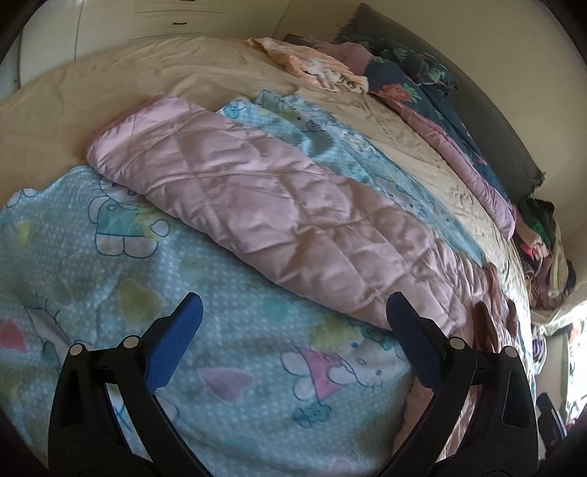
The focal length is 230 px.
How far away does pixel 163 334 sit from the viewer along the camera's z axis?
69 mm

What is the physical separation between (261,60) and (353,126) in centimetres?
36.8

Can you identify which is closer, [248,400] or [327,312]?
[248,400]

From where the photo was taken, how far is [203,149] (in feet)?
0.588

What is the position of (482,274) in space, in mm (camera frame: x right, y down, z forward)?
(366, 79, 318)

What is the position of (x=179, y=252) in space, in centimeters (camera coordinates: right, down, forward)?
(-8.4, 1.4, 15.2)

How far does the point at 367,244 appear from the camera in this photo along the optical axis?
0.637 feet

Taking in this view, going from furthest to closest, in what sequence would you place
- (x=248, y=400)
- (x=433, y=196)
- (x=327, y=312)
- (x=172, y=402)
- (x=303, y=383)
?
(x=433, y=196) > (x=327, y=312) > (x=303, y=383) > (x=248, y=400) > (x=172, y=402)

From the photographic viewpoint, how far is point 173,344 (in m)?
0.074

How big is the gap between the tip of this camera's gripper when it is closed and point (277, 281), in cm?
3.2

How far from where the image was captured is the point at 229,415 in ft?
0.331

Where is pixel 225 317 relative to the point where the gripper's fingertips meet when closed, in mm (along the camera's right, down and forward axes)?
(-45, 21, 8)

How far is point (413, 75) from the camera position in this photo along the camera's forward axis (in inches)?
34.61

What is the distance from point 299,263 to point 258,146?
13.3 centimetres

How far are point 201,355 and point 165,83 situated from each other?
0.391 m

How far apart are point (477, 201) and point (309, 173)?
110.1 centimetres

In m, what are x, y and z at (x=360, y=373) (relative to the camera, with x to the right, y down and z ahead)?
(0.055, 0.114, 0.154)

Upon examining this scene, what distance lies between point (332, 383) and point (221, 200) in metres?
0.158

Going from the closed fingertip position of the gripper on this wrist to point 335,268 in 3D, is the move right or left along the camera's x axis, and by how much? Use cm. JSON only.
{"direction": "right", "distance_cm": 3.2}

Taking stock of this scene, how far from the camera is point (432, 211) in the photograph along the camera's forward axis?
41.2cm

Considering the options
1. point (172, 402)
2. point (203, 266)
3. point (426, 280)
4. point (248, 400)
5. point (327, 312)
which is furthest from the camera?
point (426, 280)

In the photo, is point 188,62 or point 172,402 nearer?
point 172,402

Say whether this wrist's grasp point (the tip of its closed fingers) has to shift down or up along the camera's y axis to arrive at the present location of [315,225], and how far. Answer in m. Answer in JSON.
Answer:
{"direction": "up", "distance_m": 0.041}

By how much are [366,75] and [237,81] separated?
86.1 centimetres

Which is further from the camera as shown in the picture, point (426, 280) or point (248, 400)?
point (426, 280)

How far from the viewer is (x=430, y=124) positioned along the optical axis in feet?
2.708

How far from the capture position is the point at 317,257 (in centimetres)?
16.6
